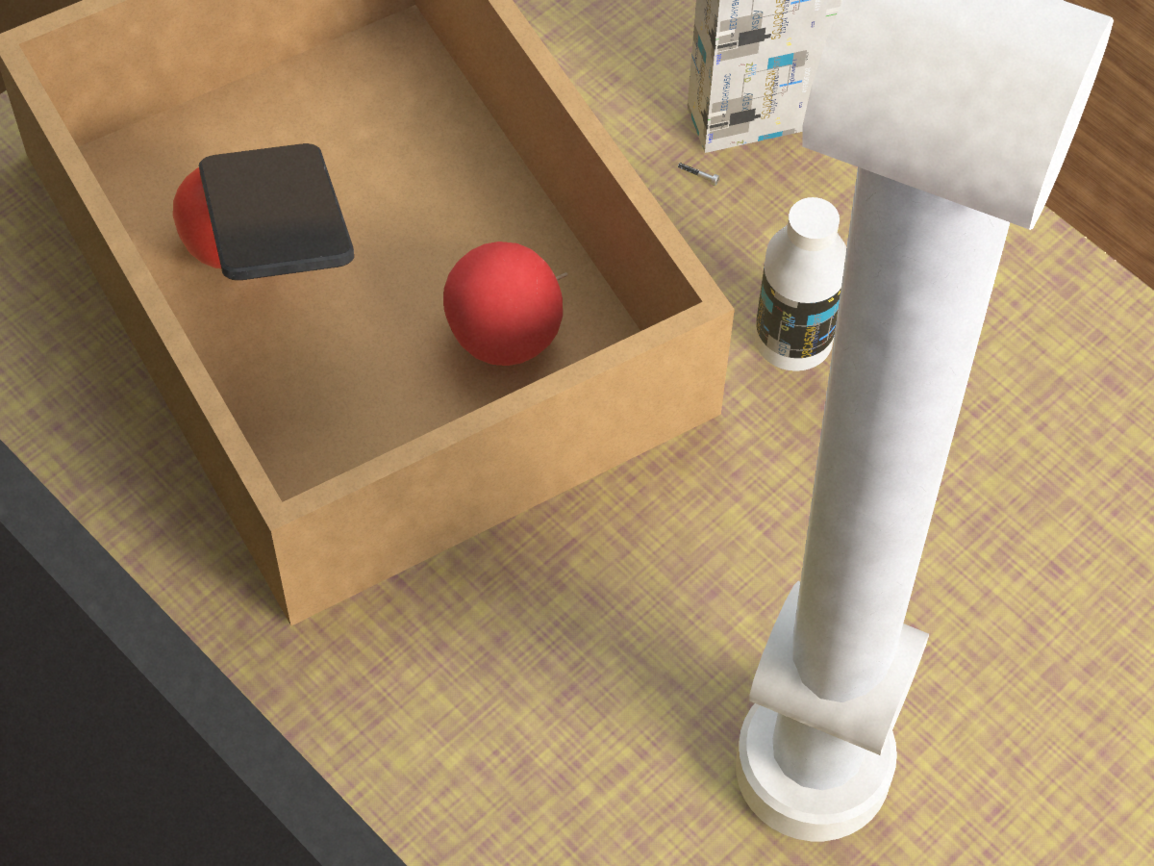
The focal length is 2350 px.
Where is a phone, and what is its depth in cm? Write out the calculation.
Pixel: (274, 212)
Edges: (211, 220), (337, 202)
Apparent size = √((337 - 211)² + (220 - 202)²) = 127 px
Actual size ≈ 7.6 cm
Depth = focal length · actual size / apparent size = 2350 · 7.6 / 127 = 140.6 cm
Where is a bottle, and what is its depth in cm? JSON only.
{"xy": [801, 288], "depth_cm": 141.4}
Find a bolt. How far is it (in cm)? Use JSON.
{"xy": [700, 173], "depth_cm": 156.4}
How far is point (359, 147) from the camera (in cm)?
157.5
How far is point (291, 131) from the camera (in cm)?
158.1
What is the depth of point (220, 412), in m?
1.333
